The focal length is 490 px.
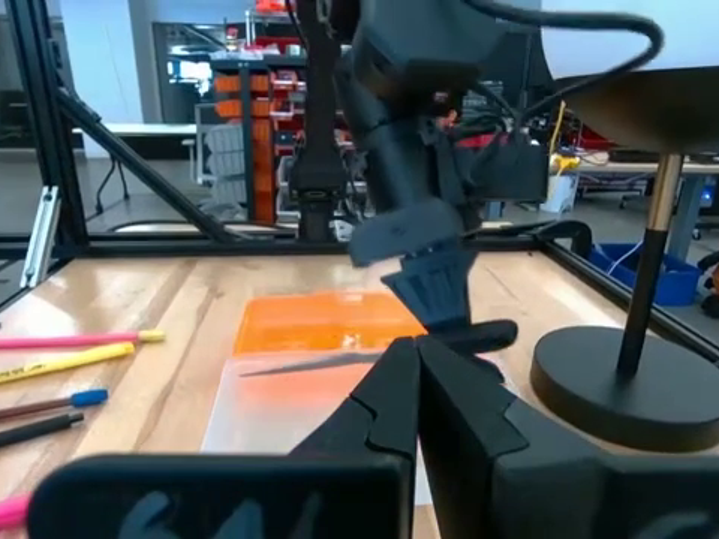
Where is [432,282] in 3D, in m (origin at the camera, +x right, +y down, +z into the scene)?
(0.044, 0.008, 0.294)

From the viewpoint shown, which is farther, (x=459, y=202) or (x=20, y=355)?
(x=20, y=355)

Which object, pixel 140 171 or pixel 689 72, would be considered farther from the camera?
pixel 140 171

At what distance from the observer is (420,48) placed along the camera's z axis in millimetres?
225

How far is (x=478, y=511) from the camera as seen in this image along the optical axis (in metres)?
0.06

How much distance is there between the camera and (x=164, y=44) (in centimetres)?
420.0

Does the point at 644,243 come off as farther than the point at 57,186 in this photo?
No

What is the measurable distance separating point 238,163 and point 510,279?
2168mm

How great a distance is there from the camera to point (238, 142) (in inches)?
99.49

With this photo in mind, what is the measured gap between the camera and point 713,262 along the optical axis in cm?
244.7

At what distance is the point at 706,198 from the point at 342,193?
3.79 meters

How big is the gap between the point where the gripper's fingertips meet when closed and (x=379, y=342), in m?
0.37

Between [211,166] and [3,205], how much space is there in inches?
70.70

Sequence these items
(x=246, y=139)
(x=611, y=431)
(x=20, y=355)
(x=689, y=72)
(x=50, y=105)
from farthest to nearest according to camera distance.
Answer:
(x=246, y=139) > (x=50, y=105) > (x=20, y=355) > (x=611, y=431) > (x=689, y=72)

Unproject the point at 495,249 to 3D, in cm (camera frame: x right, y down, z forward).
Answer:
(21.5, -3.2, 76.4)

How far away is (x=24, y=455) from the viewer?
328 mm

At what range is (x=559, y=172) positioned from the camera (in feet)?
7.38

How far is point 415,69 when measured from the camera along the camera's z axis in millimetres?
232

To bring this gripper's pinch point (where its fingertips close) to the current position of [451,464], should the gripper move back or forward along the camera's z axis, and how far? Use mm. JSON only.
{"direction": "back", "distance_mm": 35}

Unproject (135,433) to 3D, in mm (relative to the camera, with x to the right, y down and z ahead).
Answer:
(-163, 120, 353)

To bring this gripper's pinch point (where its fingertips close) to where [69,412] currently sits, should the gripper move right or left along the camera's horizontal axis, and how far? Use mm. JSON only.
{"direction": "left", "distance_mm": 236}

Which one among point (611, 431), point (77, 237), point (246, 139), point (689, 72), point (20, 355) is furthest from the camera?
point (246, 139)

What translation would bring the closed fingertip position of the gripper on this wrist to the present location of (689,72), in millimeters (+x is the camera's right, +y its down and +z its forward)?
(170, -128, 153)

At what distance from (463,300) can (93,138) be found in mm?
593

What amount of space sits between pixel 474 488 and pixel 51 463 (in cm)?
35.5

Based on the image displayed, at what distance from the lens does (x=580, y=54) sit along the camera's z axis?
300 millimetres

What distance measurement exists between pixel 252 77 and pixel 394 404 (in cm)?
254.8
